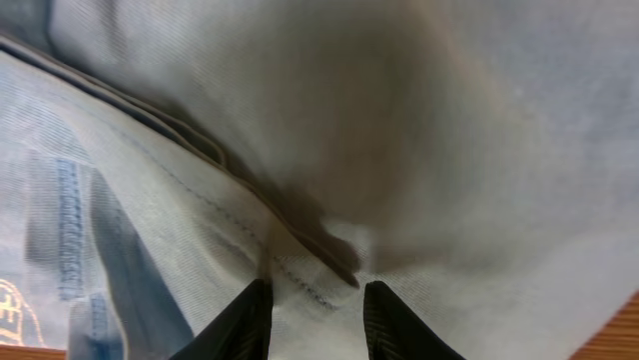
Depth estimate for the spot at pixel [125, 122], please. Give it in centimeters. 9.1 cm
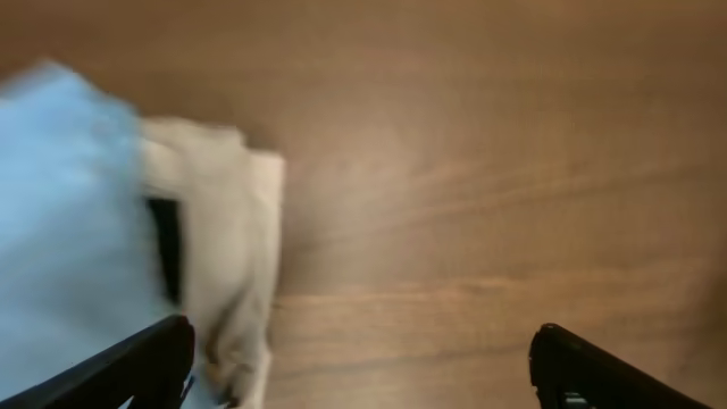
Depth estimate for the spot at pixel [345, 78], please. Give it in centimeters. 36.3 cm
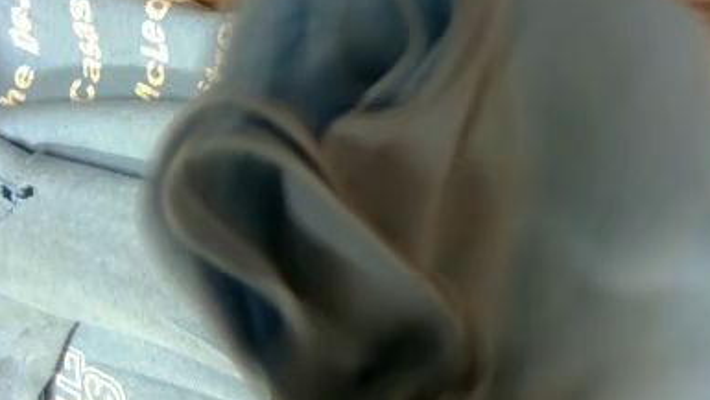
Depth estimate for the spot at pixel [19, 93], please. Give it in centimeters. 17.9 cm
